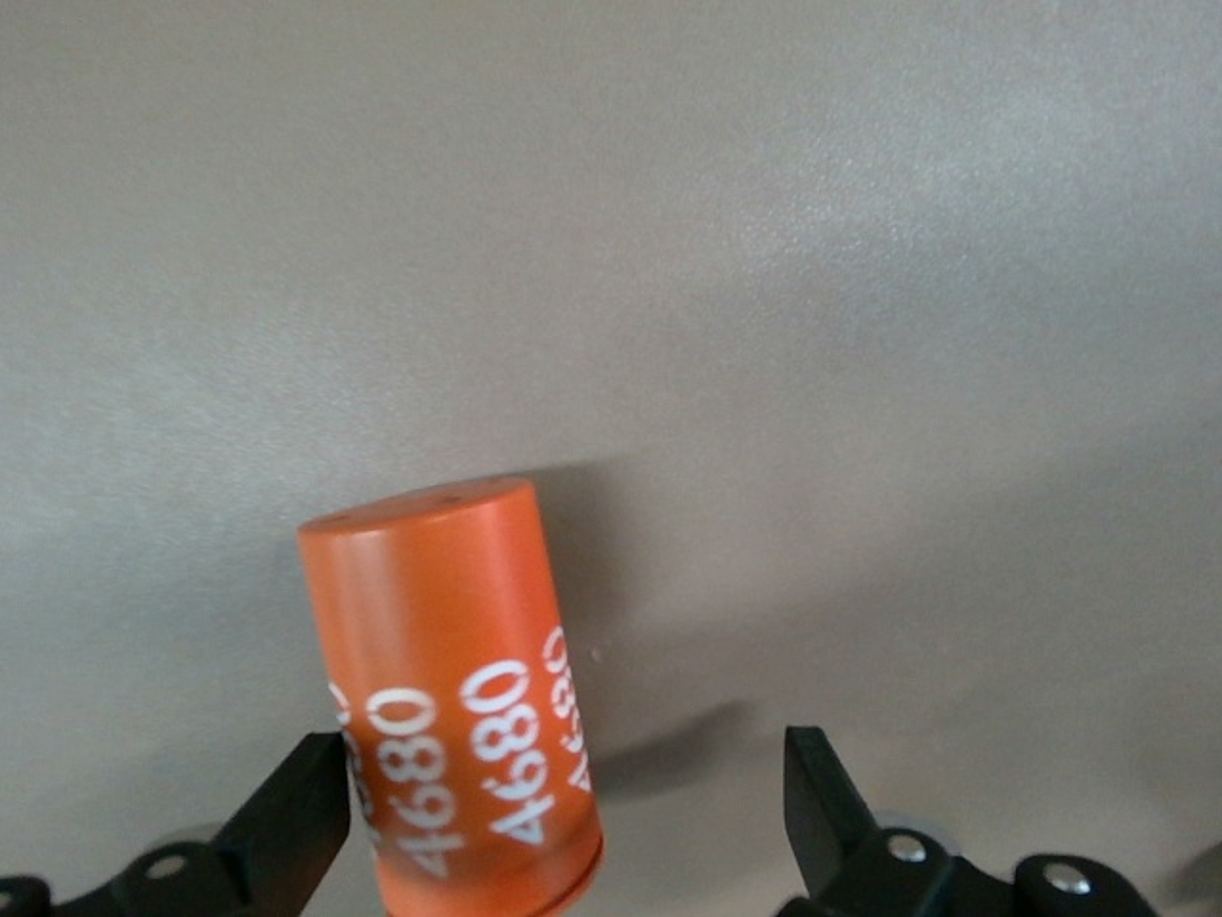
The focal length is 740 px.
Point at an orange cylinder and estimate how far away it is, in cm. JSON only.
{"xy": [430, 581], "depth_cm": 12.5}
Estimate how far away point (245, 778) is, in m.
0.174
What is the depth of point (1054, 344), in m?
0.160
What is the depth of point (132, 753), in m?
0.173
